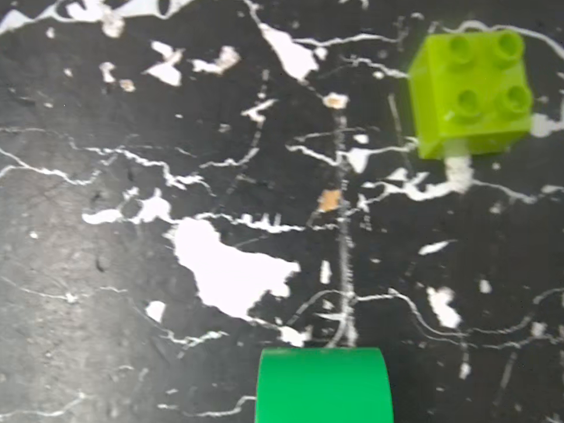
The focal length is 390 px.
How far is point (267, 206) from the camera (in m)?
0.129
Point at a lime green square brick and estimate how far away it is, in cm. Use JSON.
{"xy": [469, 87], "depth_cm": 11.7}
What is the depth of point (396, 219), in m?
0.135
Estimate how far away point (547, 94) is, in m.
0.146
